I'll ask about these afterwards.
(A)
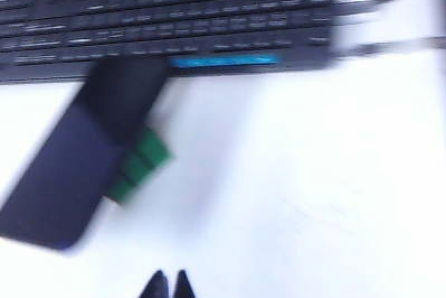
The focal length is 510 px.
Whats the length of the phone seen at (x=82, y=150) 16.3cm
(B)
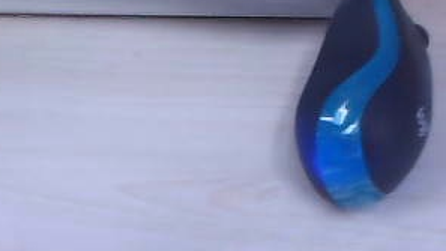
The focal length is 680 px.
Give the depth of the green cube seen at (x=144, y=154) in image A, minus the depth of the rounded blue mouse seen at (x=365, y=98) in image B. 16.8cm
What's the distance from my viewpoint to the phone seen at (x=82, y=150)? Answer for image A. 36.9cm
